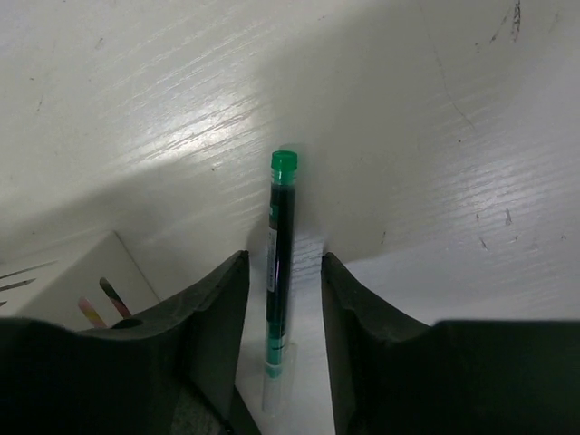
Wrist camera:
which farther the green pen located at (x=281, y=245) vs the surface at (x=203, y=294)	The green pen located at (x=281, y=245).
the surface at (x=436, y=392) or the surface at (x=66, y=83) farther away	The surface at (x=66, y=83).
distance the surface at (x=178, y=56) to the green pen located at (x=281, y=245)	0.08 m.
